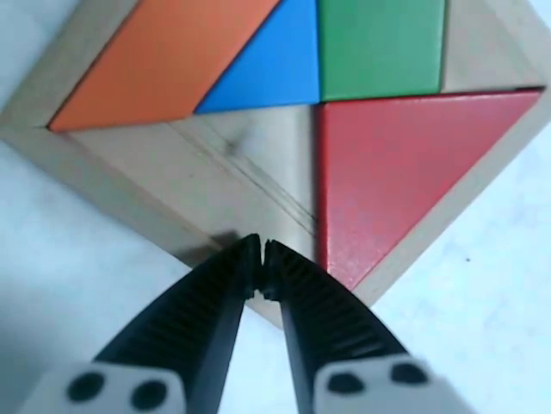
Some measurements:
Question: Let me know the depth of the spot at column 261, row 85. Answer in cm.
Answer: About 12.2 centimetres.

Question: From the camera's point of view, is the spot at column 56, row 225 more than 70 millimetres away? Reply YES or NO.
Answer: YES.

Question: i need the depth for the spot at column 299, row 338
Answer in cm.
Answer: About 8.8 centimetres.

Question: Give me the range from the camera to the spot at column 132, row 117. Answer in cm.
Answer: About 11.8 centimetres.

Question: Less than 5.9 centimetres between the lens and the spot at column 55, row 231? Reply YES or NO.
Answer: NO.

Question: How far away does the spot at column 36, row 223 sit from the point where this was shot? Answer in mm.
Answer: About 125 millimetres.

